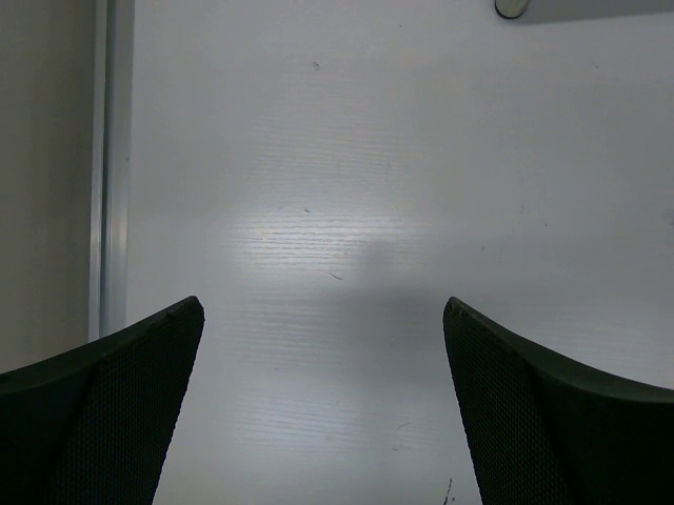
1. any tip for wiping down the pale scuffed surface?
use a soft damp cloth
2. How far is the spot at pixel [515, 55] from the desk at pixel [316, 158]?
approx. 0.172 metres
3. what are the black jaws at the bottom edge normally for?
gripping and picking up objects
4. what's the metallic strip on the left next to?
The metallic strip runs next to the pale, scuffed flat surface.
